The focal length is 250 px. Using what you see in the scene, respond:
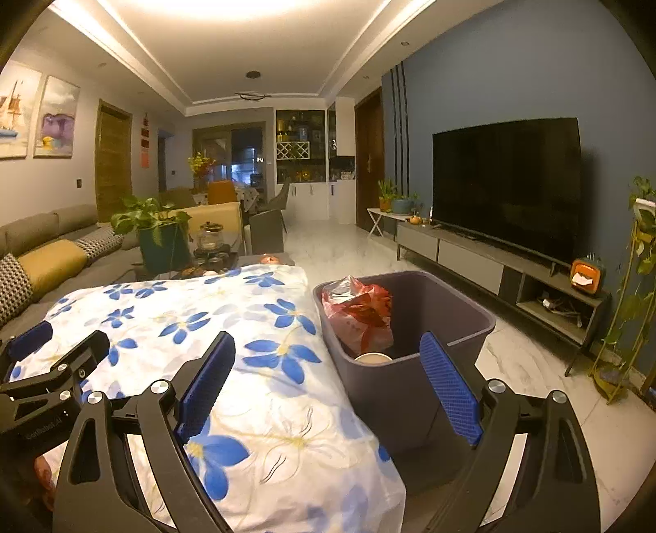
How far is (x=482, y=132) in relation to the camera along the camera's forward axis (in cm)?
140.2

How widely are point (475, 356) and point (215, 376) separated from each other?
34.9 cm

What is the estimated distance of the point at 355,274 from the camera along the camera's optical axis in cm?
223.4

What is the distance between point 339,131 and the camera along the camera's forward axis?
165.79 inches

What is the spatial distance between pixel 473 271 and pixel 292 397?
5.143ft

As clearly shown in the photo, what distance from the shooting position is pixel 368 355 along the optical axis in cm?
33.3

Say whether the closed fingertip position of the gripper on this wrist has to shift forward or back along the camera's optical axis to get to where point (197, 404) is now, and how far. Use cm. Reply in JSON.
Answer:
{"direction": "back", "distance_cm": 5.6}

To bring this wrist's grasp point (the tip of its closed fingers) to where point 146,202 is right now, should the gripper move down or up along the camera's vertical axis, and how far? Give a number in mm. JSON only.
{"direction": "up", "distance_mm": 240}

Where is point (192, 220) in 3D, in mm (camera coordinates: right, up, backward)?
(-1226, 438, -2047)

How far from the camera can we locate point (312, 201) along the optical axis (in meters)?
5.05

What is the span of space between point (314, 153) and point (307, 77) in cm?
168.3

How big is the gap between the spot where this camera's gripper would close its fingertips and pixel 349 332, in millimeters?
285

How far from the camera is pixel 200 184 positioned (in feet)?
14.39

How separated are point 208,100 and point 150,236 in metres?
4.78

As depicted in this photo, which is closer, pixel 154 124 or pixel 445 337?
pixel 445 337

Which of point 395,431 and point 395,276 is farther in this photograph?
point 395,276

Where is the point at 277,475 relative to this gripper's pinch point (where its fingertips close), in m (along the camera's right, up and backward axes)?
(-0.047, -0.156, -0.046)

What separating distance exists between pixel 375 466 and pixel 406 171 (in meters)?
3.14

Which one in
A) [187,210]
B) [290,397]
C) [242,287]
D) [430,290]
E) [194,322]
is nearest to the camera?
[290,397]

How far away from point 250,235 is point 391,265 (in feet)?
4.41

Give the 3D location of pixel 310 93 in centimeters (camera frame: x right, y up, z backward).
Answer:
(-32.6, 344.3, -412.3)

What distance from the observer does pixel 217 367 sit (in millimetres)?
93

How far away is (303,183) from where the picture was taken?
16.149 feet

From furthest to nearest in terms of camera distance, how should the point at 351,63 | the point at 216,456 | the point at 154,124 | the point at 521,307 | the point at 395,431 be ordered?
the point at 154,124 → the point at 351,63 → the point at 521,307 → the point at 395,431 → the point at 216,456

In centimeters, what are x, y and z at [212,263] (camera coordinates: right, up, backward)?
(-48.2, 2.5, -99.1)

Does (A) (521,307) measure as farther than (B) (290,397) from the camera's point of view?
Yes

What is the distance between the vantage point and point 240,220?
2190mm
